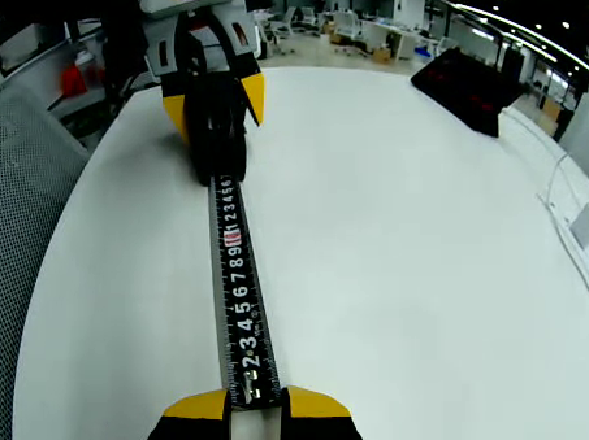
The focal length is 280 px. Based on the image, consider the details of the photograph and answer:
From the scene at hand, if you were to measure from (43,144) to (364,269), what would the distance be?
371 millimetres

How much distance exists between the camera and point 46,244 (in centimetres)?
19.7

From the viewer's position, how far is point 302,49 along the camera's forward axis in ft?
11.505

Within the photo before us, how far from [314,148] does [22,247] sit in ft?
0.991

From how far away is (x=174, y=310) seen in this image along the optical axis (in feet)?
0.458

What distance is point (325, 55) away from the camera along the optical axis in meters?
3.351

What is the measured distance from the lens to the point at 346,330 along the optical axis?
0.139 m

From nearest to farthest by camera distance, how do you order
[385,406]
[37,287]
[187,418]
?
1. [187,418]
2. [385,406]
3. [37,287]

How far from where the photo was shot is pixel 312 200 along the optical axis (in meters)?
0.208

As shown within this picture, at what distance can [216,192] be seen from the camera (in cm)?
20.3

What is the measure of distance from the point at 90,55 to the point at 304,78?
1.014m

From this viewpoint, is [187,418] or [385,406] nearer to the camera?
[187,418]

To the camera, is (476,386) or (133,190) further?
(133,190)

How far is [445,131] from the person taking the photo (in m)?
0.322

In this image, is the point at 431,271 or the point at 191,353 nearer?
the point at 191,353

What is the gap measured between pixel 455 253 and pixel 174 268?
0.650 ft

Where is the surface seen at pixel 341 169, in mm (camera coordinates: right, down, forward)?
(41, -45, 237)

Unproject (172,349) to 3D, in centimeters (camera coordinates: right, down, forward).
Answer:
(-6.4, 6.8, 12.3)

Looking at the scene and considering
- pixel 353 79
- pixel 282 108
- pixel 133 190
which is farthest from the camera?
pixel 353 79

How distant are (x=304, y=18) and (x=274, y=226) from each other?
5.441 m

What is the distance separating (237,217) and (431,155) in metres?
0.220

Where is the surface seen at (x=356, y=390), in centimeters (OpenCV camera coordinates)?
(3.4, 8.3, 11.6)

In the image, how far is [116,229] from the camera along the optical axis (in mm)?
179
